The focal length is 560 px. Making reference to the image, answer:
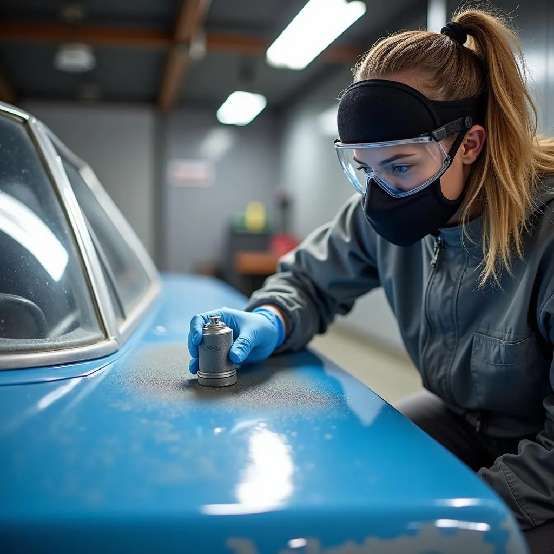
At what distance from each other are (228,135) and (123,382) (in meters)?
7.97

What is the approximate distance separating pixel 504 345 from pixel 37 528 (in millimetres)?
919

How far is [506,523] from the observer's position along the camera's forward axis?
2.10ft

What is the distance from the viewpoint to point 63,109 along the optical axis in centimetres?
824

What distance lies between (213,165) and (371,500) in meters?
8.28

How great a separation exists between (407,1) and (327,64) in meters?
1.96

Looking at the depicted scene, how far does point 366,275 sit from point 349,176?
34 cm

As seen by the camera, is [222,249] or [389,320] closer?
[389,320]

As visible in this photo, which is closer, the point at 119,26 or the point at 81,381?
the point at 81,381

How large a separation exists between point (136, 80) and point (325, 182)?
2.87 metres

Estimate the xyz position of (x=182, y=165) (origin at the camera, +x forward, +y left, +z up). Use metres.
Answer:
(8.48, 1.44, 1.69)

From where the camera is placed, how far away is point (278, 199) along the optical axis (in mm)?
8656

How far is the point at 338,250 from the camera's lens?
157cm

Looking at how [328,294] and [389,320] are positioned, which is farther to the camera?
[389,320]

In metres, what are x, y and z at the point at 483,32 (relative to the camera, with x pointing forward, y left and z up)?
(1.22, -0.45, 0.53)

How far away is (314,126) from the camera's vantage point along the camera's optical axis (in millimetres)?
6938

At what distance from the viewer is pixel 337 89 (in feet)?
20.0

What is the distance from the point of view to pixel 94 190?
2.11 m

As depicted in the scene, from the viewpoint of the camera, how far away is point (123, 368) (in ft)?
3.64

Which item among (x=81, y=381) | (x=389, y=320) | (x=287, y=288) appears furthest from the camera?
(x=389, y=320)

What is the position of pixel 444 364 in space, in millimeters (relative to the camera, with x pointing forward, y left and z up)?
(1322, -397, -207)

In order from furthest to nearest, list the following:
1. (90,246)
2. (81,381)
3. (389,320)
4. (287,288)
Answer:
1. (389,320)
2. (287,288)
3. (90,246)
4. (81,381)

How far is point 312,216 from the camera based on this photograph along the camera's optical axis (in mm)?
7062
